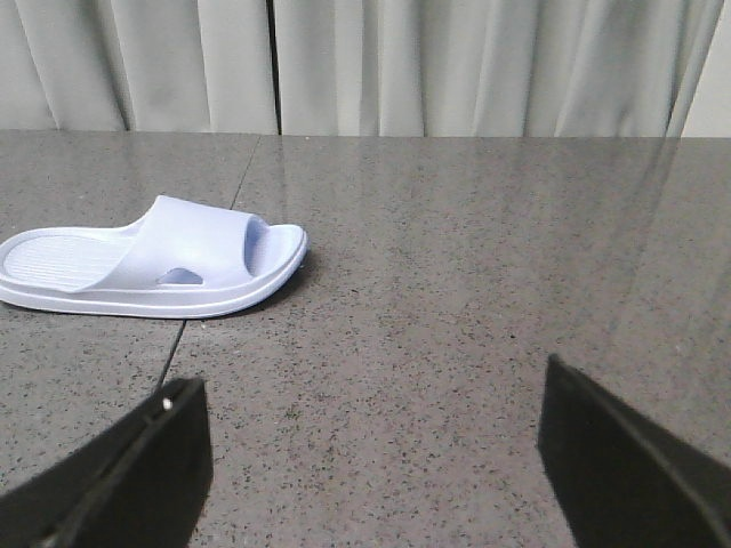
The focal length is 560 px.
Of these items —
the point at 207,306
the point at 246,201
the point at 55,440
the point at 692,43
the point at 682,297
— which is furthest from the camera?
the point at 692,43

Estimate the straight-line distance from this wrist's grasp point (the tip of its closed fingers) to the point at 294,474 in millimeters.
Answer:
209

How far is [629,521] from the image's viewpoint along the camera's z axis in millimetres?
82

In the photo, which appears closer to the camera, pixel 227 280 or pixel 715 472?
pixel 715 472

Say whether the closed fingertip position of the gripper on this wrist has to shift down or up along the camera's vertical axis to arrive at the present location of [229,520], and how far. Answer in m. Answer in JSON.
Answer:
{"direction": "down", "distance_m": 0.097}

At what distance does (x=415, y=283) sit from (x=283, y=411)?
6.53 inches

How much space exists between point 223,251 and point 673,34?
61.5 cm

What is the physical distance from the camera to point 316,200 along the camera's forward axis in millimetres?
586

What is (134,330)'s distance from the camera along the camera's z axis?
0.403 m

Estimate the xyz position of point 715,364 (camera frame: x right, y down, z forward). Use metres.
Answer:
(0.239, 0.070, 0.384)

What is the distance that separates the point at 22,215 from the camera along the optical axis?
54.4cm

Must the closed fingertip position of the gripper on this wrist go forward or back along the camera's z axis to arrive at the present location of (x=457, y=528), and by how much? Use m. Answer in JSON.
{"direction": "forward", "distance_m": 0.163}

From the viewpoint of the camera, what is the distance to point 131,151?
688mm

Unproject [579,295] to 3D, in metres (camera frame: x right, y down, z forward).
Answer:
(0.173, 0.027, 0.449)

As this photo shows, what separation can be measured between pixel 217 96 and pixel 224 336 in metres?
0.431

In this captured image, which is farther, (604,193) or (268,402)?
(604,193)

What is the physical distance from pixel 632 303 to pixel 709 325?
0.054m

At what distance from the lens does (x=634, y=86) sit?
2.418ft

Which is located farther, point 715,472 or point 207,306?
point 207,306

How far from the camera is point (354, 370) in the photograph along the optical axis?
0.372 m

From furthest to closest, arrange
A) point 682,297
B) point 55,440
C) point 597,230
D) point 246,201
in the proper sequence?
point 246,201 > point 597,230 > point 682,297 > point 55,440

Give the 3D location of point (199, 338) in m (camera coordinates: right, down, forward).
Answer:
(-0.115, 0.055, 0.397)

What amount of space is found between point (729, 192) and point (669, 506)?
26.29 inches

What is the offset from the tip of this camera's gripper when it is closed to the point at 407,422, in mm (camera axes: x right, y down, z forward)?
(24, 64, 219)

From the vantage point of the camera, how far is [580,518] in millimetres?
99

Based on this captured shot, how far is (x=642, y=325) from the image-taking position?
1.371ft

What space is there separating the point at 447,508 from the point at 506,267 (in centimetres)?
24.1
